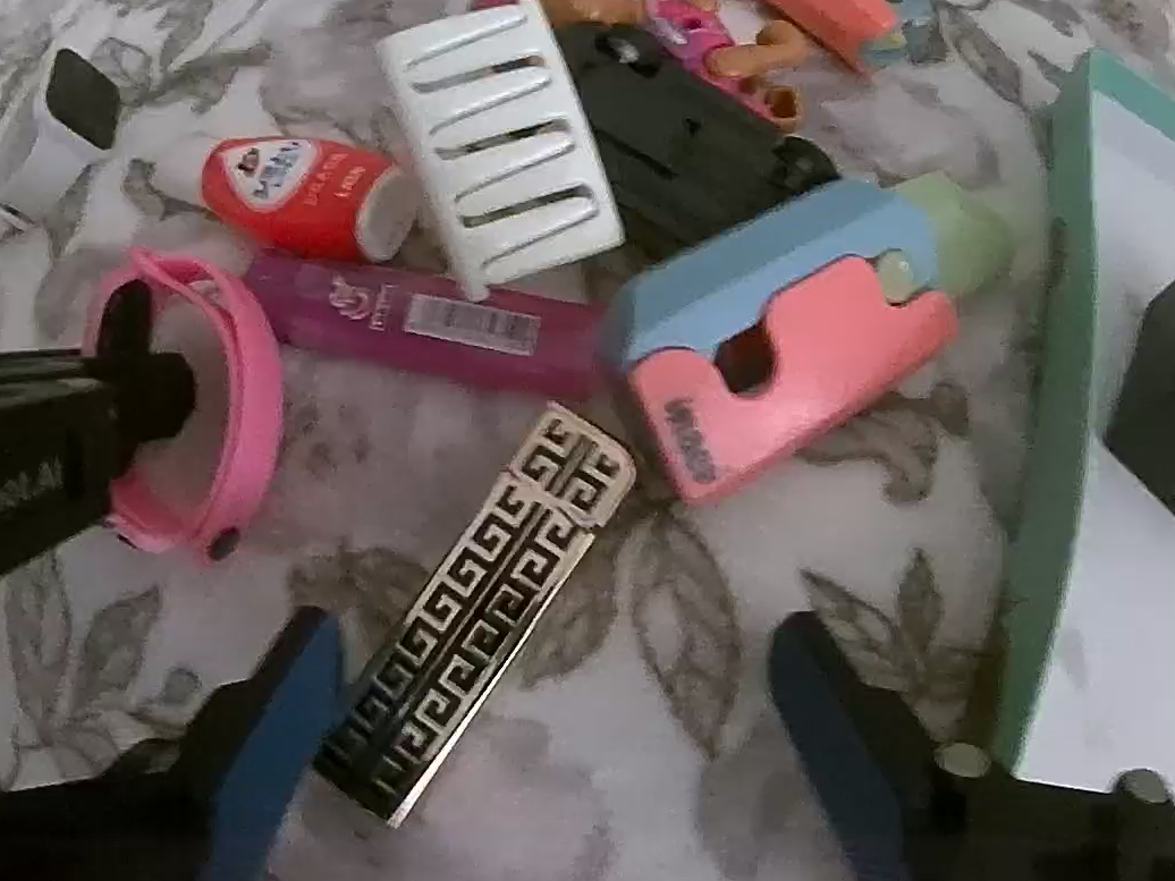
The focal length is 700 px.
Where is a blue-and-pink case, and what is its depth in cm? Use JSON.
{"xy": [766, 356], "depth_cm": 11.7}
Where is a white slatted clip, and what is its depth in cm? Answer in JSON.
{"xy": [505, 141], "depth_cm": 11.3}
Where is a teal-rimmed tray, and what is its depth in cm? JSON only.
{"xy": [1056, 358], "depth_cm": 12.2}
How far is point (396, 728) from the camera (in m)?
0.11
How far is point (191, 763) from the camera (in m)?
0.07
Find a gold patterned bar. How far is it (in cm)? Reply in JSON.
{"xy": [482, 617], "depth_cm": 11.3}
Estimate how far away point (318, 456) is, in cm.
13.9
